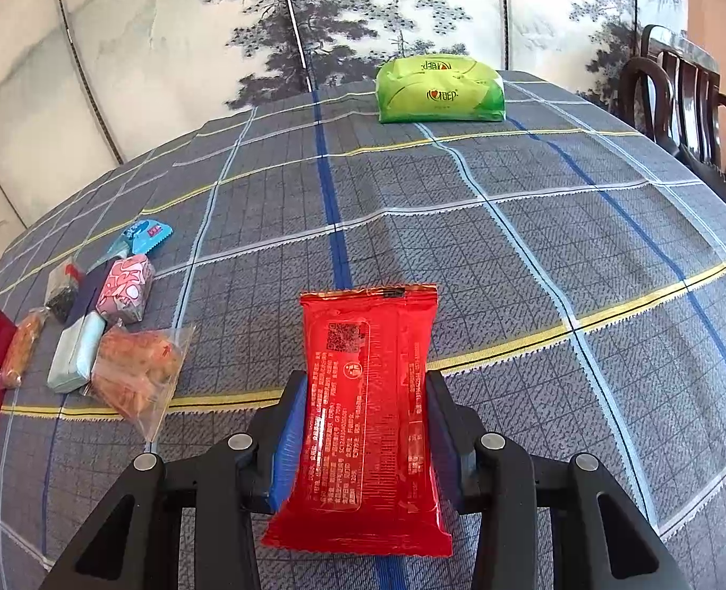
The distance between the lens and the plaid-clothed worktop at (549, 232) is 18 centimeters.
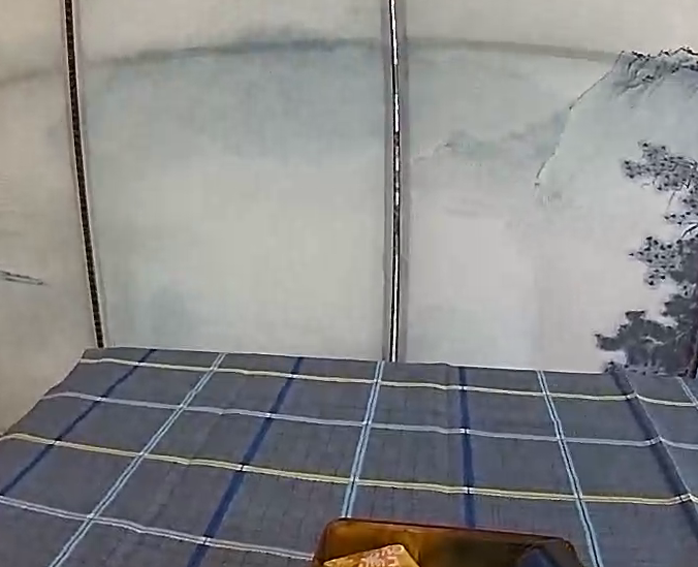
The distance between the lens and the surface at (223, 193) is 95 centimeters.
